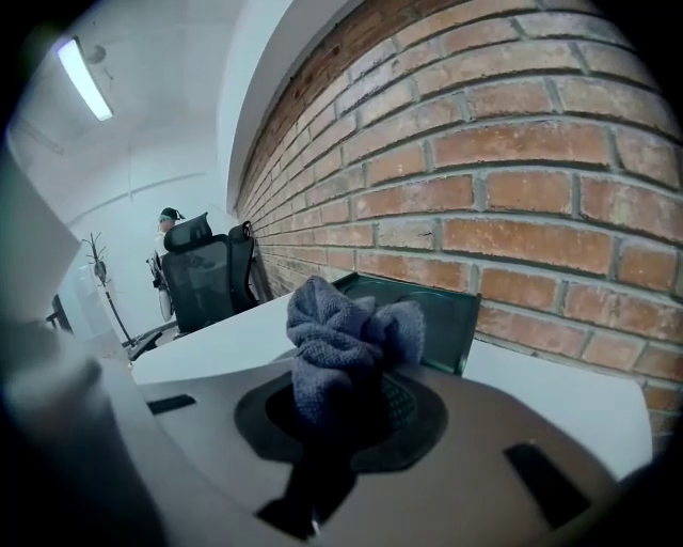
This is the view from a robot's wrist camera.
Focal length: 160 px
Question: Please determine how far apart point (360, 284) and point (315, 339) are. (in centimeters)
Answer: 23.7

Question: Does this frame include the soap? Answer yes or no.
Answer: No.

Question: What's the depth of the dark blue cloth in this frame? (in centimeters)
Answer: 8.0

